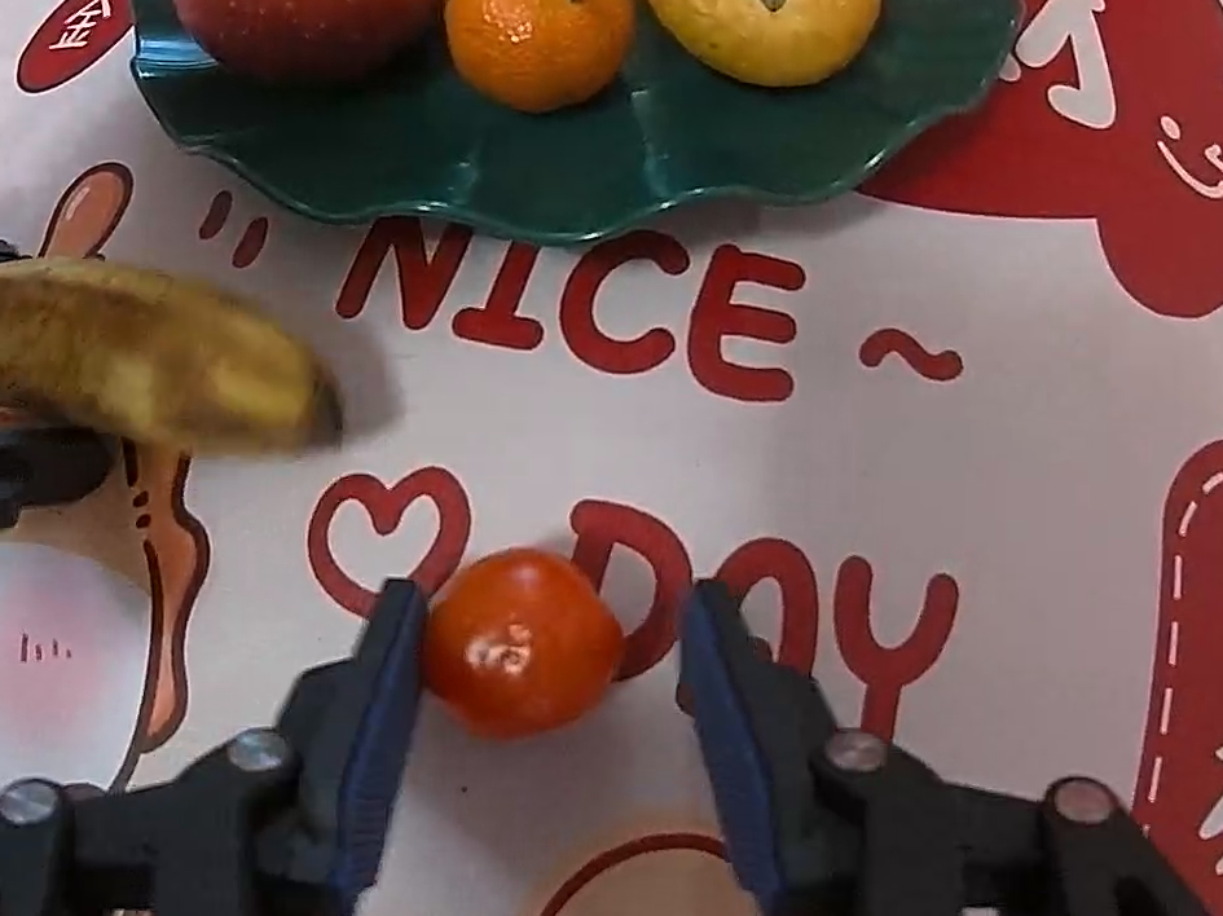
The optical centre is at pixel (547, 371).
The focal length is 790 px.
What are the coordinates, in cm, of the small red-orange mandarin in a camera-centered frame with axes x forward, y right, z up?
10.7, -0.4, -3.5
